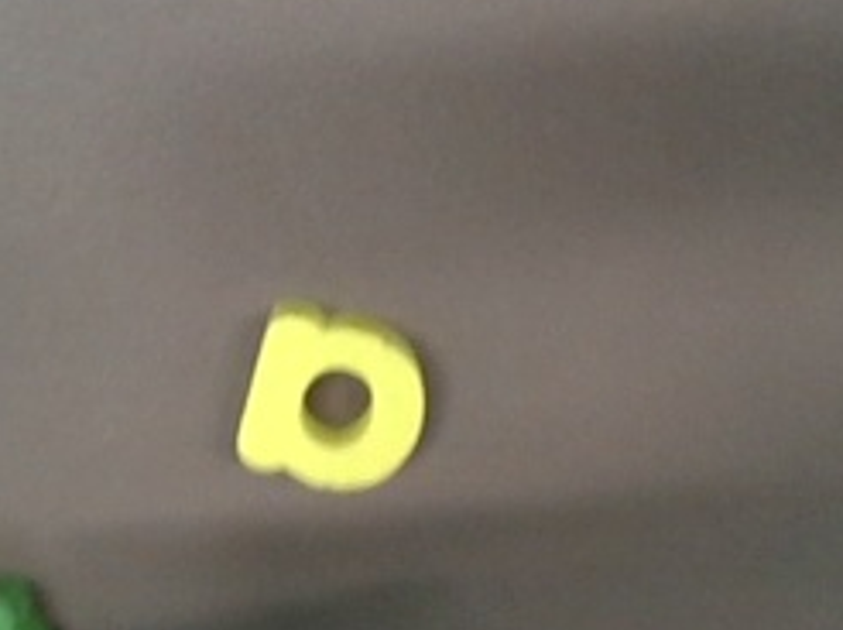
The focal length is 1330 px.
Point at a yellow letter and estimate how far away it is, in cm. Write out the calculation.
Location: (289, 443)
Edges: (251, 380), (424, 423)
Apparent size = sqrt((424 - 251)^2 + (423 - 380)^2) = 178 px
Real size: about 2.5 cm
Depth = focal length * real size / apparent size = 1330 * 2.5 / 178 = 18.7 cm
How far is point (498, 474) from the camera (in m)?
0.197
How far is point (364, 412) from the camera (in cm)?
19.5
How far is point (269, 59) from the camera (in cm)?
18.5
